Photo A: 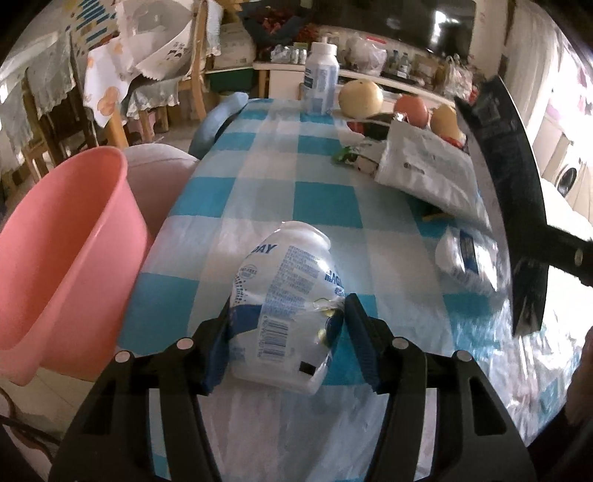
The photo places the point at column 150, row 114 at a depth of 1.12 m.
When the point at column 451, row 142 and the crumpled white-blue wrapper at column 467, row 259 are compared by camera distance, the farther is the point at column 451, row 142.
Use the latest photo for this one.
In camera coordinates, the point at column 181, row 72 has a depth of 0.88 m.
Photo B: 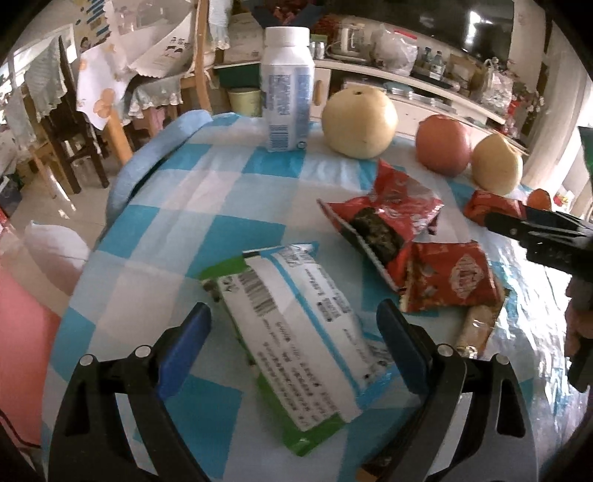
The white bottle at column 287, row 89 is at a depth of 0.17 m.
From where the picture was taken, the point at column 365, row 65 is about 0.85 m away.
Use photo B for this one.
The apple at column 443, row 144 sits 0.19 m from the camera.
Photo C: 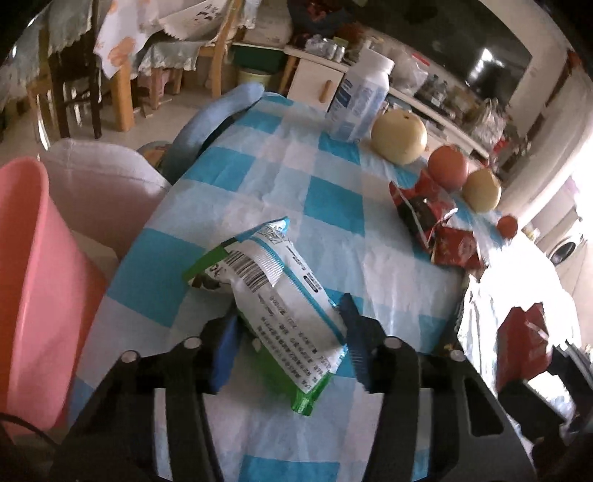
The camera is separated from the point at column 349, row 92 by 0.23 m.
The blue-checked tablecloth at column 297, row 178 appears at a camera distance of 0.21 m.
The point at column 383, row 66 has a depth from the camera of 0.19 m.
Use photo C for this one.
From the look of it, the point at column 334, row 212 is 0.19 m from the camera.
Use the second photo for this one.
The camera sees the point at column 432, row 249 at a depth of 0.13 m.
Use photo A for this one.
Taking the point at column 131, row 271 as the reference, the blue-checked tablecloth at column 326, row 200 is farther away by 0.06 m.
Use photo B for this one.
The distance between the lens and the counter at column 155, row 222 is 0.16 m.
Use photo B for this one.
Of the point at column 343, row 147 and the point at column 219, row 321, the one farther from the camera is the point at column 343, row 147.
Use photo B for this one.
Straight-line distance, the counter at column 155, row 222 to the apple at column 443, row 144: 0.29 m.
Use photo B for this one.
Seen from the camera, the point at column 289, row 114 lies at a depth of 0.19 m.
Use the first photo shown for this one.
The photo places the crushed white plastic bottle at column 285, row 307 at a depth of 0.09 m.
